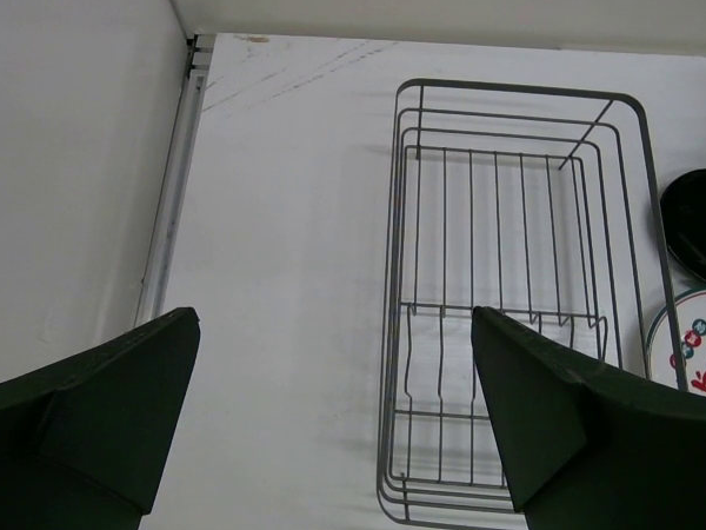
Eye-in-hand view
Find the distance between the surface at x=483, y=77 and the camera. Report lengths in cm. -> 60.2 cm
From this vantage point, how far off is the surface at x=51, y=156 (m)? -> 0.374 m
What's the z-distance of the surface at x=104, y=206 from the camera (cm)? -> 45.7 cm
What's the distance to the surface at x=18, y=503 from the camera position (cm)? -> 6.7 cm
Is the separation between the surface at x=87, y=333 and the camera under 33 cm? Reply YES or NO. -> NO
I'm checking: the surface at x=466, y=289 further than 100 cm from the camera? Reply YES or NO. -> NO
